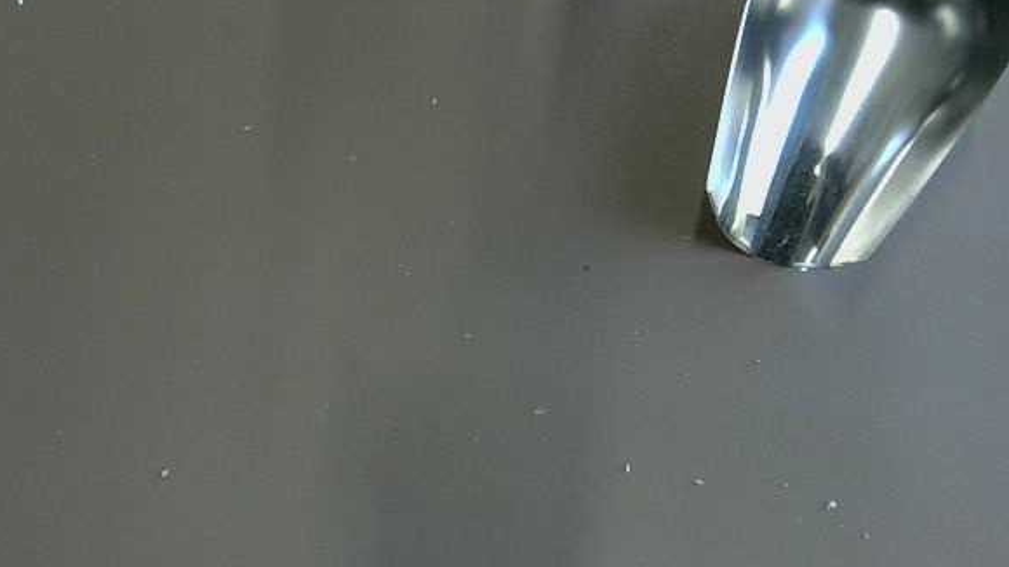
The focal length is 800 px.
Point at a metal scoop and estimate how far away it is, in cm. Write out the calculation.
Position in the image: (882, 23)
Edges: (736, 47), (980, 104)
Apparent size = sqrt((980 - 736)^2 + (104 - 47)^2) = 251 px
Actual size: about 9.2 cm
Distance from the camera = focal length * actual size / apparent size = 800 * 9.2 / 251 = 29.3 cm
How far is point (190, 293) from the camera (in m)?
0.350
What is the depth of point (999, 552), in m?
0.311
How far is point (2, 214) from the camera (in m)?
0.360
